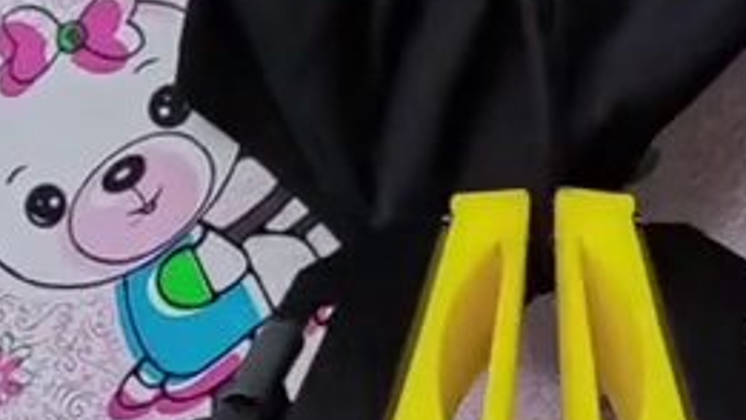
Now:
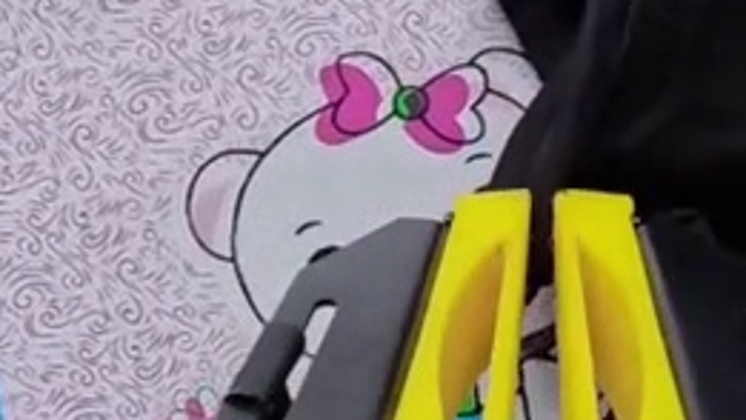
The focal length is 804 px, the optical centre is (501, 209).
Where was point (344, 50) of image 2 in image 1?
[5, 10]
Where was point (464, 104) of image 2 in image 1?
[119, 21]
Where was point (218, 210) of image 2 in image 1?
out of view
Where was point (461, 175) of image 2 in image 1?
[132, 92]
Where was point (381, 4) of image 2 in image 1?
out of view
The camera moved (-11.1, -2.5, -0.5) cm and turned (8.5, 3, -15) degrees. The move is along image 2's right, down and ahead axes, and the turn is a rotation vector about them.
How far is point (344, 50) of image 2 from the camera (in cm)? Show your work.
Match in image 1: (5, 10)
Lens distortion: too large to triangulate
Estimated depth ≈ 24.1 cm
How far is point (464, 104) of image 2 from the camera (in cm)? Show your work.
Match in image 1: (119, 21)
Lens distortion: too large to triangulate
Estimated depth ≈ 25.2 cm
